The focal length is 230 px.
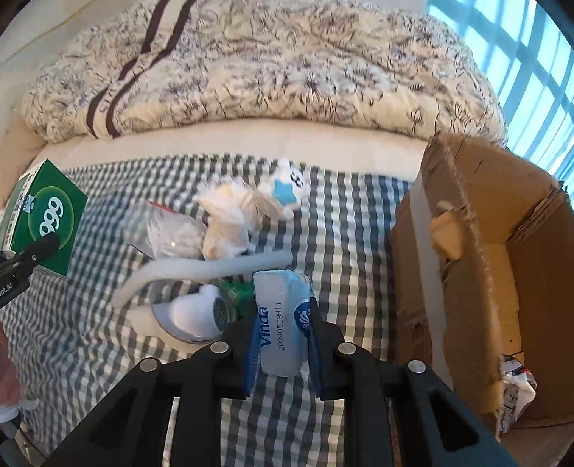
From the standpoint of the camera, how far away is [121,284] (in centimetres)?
22.7

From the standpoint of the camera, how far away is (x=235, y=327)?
89mm

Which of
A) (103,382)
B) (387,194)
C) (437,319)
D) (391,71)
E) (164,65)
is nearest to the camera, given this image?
(437,319)

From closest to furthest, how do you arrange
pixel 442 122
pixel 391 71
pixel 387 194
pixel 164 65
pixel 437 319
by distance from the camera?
pixel 437 319 < pixel 387 194 < pixel 442 122 < pixel 391 71 < pixel 164 65

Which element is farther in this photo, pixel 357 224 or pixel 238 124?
pixel 238 124

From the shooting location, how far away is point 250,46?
459 mm

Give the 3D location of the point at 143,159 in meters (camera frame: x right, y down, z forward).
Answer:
(-0.254, -0.135, 0.345)

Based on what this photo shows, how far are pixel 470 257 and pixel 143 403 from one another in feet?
0.486

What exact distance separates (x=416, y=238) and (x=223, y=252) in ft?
0.579

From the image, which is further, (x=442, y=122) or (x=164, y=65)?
(x=164, y=65)

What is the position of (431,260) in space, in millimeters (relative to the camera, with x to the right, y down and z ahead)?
(97, 17, 136)

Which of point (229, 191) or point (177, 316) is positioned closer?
point (177, 316)

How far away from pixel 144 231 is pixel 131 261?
50 millimetres

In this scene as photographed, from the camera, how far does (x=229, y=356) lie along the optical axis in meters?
0.071

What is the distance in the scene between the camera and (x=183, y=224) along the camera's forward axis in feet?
0.741

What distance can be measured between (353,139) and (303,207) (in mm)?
181

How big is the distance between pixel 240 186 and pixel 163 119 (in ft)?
1.011

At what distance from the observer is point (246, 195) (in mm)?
240

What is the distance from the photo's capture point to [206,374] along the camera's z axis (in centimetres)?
6.0

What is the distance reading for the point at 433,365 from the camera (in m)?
0.110

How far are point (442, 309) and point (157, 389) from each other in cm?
14.6

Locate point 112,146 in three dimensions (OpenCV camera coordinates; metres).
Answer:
(-0.395, -0.203, 0.396)

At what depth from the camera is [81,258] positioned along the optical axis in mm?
243
